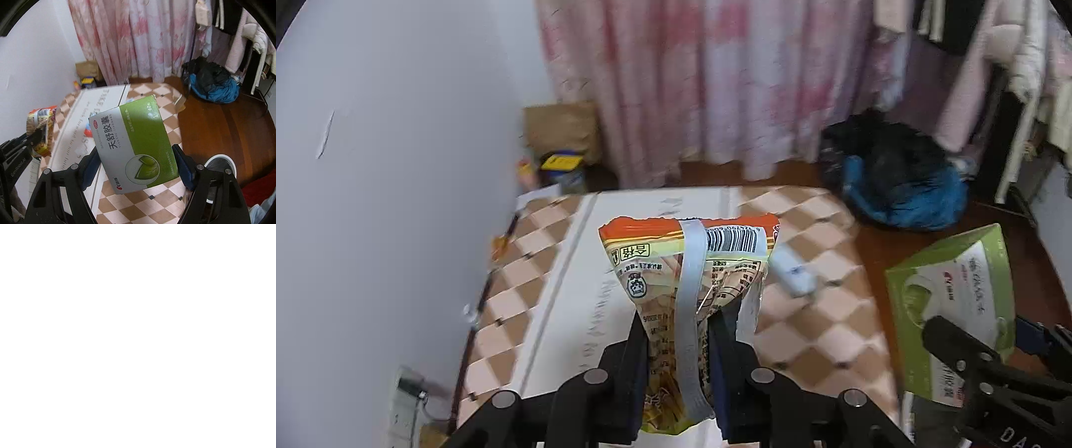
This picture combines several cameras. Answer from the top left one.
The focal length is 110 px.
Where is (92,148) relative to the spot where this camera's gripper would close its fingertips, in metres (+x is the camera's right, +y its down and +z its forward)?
(-0.147, 0.064, 0.184)

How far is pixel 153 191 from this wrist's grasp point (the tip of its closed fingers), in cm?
18.8

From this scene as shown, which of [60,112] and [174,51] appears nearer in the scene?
[60,112]

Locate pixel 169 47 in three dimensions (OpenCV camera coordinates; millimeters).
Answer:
(306, -660, 817)

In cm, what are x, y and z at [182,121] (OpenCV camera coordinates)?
(36.3, 3.8, 79.4)

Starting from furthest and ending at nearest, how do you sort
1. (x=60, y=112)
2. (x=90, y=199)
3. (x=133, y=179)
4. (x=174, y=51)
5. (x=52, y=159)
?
(x=174, y=51), (x=60, y=112), (x=52, y=159), (x=90, y=199), (x=133, y=179)

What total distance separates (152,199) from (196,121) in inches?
29.27

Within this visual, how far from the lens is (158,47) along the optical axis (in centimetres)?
74.8

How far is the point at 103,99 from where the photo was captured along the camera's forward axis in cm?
42.8

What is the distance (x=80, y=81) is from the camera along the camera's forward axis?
1051 millimetres

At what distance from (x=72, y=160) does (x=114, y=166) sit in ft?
0.99

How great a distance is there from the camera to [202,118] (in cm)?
78.1

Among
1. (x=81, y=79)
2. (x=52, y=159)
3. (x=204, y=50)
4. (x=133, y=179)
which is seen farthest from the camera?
(x=81, y=79)

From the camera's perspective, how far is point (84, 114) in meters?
0.40

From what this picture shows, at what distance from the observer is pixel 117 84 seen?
3.383 ft

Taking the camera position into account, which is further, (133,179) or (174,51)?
(174,51)

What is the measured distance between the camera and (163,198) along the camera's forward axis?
21.1 cm

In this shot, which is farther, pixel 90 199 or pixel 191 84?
pixel 191 84

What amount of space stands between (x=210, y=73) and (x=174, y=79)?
458 mm

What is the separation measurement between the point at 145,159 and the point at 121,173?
26 millimetres

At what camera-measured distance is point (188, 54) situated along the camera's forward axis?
2.692ft

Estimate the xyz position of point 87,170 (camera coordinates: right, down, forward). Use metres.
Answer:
(-0.039, 0.043, 0.071)

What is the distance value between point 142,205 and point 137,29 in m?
1.06

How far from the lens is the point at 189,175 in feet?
0.21

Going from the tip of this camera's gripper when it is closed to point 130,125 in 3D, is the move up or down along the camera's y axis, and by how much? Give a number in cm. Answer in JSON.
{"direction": "up", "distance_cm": 3.0}

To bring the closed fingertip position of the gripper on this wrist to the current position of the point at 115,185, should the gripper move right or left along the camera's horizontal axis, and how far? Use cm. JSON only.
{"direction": "left", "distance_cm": 2.2}

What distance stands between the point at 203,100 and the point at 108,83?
929 millimetres
